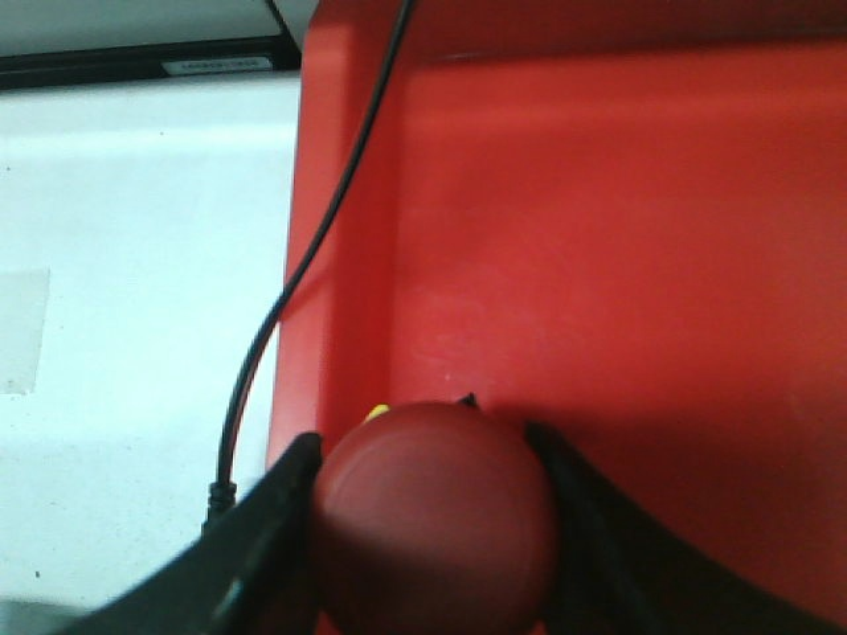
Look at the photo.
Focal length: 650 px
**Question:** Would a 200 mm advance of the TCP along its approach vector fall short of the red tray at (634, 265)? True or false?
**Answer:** False

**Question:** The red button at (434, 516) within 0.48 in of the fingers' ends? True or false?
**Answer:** False

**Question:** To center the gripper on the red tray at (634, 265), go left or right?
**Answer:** Right

